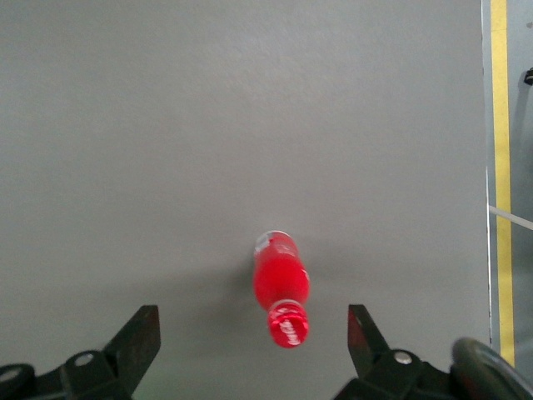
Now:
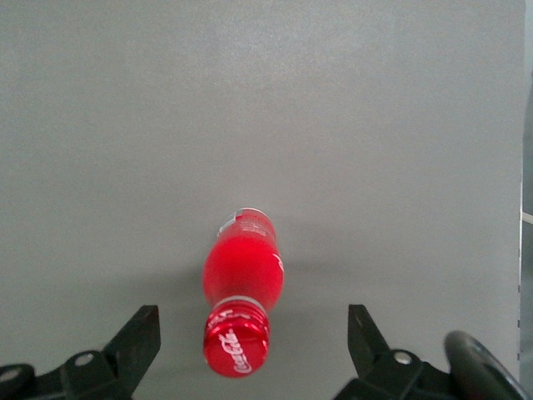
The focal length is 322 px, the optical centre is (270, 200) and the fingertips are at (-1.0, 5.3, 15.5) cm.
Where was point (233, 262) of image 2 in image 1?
[277, 276]
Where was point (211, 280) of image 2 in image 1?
[263, 289]
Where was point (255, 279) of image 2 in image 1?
[292, 287]
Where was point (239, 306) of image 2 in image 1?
[288, 305]
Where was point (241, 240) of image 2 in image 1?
[279, 260]
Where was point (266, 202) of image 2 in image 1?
[288, 226]
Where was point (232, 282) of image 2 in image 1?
[279, 290]
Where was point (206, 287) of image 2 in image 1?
[258, 294]
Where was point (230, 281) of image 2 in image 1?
[277, 290]
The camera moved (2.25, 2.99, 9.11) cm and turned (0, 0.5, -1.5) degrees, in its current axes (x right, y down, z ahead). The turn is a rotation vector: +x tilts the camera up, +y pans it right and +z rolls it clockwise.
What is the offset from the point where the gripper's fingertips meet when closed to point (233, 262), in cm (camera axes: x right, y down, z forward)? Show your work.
Same point in image 1: (277, 276)
Lens distortion: small
With the camera's turn undone = (277, 276) rotated by (0, -0.5, 1.5) degrees = (272, 276)
Disparity in x = 272 - 233 = 39 px
Pixels from centre = 272 - 270 = 2 px
Depth = (focal length * move right - pixels from centre * move ahead) / disparity = (322 * 2.25 - 2 * 9.11) / 39 = (724.5 - 18.22) / 39 = 706.28 / 39 = 18.1 cm
Right of the camera = (x - centre x) * depth / focal length = (233 - 270) * 18.1 / 322 = -2.1 cm
Down from the camera = (y - centre y) * depth / focal length = (262 - 200) * 18.1 / 322 = 3.5 cm
Offset = (right, down, depth) - fingertips = (-2.1, 3.5, 18.1) - (-1.0, 5.3, 15.5) = (-1.1, -1.8, 2.6) cm
Between the fingers? no
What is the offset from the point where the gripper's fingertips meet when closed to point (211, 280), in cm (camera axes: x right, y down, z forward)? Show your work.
Same point in image 1: (263, 289)
Lens distortion: small
With the camera's turn undone = (263, 289) rotated by (0, -0.5, 1.5) degrees = (258, 289)
Disparity in x = 258 - 211 = 47 px
Pixels from centre = 258 - 270 = -12 px
Depth = (focal length * move right - pixels from centre * move ahead) / disparity = (322 * 2.25 - (-12) * 9.11) / 47 = (724.5 - (-109.32)) / 47 = 833.82 / 47 = 17.7 cm
Right of the camera = (x - centre x) * depth / focal length = (211 - 270) * 17.7 / 322 = -3.2 cm
Down from the camera = (y - centre y) * depth / focal length = (280 - 200) * 17.7 / 322 = 4.4 cm
Offset = (right, down, depth) - fingertips = (-3.2, 4.4, 17.7) - (-1.0, 5.3, 15.5) = (-2.2, -0.9, 2.2) cm
Between the fingers? no
